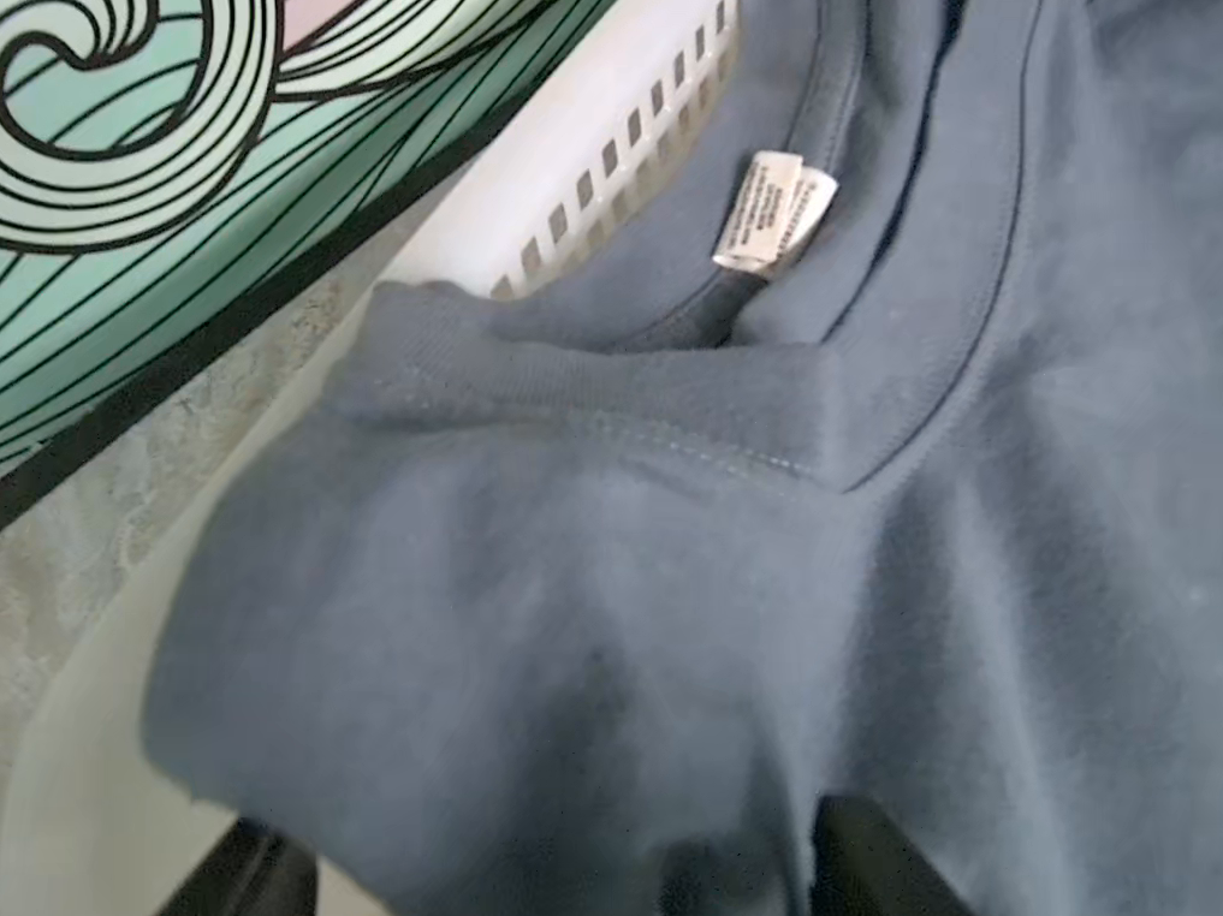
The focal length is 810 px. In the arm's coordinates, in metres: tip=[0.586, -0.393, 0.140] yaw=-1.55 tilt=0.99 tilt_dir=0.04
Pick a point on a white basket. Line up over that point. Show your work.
White basket: pixel (587, 147)
Where the gripper would land: (570, 835)
Error right in the picture ≈ 0.005 m
Error up in the picture ≈ 0.128 m
Picture right, in the arm's axes = (cos(yaw), sin(yaw)) = (cos(-1.55), sin(-1.55)) = (0.021, -1.000)
Picture up, in the arm's axes = (-sin(yaw), cos(yaw)) = (1.000, 0.021)
Move = error right × picture right + error up × picture up = 0.005 × (0.021, -1.000) + 0.128 × (1.000, 0.021) = (0.128, -0.002) m
New position = tip + move = (0.586, -0.393) + (0.128, -0.002) = (0.714, -0.395) m
Length of the move = √(0.128² + (-0.002)²) = 0.128 m
Lined up before the move (within 0.02 m)? 0.128 ≥ 0.02, so no
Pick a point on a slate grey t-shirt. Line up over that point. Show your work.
Slate grey t-shirt: pixel (1092, 528)
Where the gripper would land: (570, 835)
Error right in the picture ≈ 0.090 m
Error up in the picture ≈ 0.043 m
Picture right, in the arm's axes = (cos(yaw), sin(yaw)) = (cos(-1.55), sin(-1.55)) = (0.021, -1.000)
Picture up, in the arm's axes = (-sin(yaw), cos(yaw)) = (1.000, 0.021)
Move = error right × picture right + error up × picture up = 0.090 × (0.021, -1.000) + 0.043 × (1.000, 0.021) = (0.045, -0.089) m
New position = tip + move = (0.586, -0.393) + (0.045, -0.089) = (0.631, -0.482) m
Length of the move = √(0.045² + (-0.089)²) = 0.100 m
Lined up before the move (within 0.02 m)? 0.100 ≥ 0.02, so no
